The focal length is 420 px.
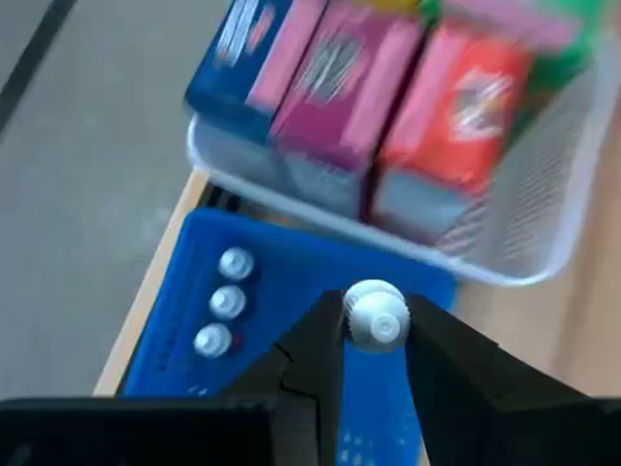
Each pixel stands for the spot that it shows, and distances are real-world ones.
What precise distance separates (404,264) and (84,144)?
1.30 metres

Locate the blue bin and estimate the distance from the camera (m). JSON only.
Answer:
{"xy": [293, 280], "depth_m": 0.274}

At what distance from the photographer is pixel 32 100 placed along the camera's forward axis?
1.33 metres

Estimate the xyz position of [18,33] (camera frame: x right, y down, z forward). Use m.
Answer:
(-0.931, -0.639, 1.390)

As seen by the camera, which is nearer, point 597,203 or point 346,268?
point 346,268

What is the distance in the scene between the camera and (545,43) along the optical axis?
16.6cm

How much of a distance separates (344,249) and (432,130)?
0.273 ft

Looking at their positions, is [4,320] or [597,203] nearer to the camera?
[597,203]

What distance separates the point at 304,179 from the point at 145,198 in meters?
1.11

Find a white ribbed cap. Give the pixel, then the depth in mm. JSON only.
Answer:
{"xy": [373, 315], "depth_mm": 93}

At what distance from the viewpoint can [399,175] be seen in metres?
0.17

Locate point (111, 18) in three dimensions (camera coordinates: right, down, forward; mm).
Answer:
(-627, -679, 1361)

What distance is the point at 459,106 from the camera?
16.1 cm

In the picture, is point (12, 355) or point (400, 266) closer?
point (400, 266)

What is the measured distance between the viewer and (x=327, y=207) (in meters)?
0.22

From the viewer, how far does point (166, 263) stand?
0.28 metres

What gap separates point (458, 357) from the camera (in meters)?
0.07

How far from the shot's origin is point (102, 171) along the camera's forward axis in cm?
124.0

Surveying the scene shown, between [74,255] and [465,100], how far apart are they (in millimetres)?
1255
